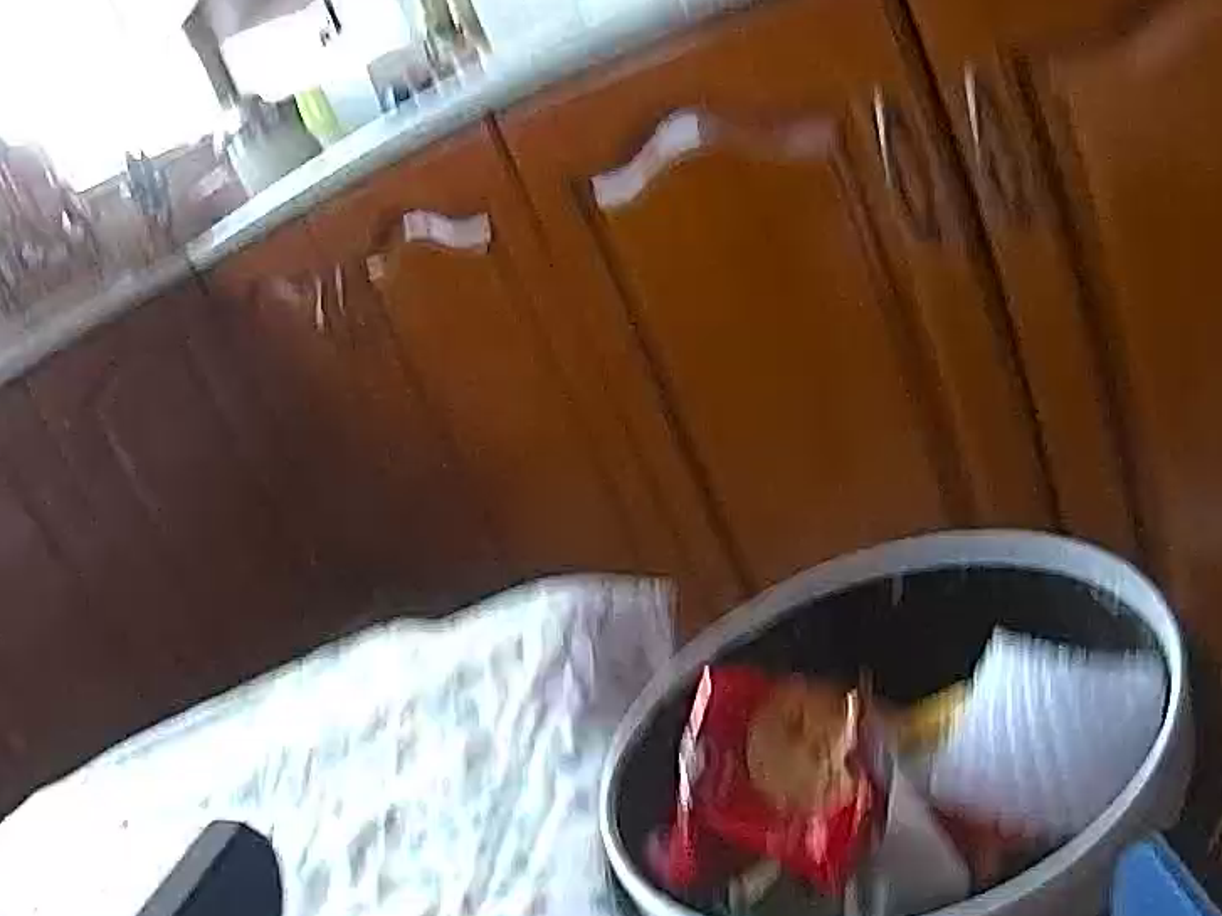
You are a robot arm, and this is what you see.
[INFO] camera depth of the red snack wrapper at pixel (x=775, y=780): 31.4 cm
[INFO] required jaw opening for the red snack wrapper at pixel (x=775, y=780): 6.3 cm
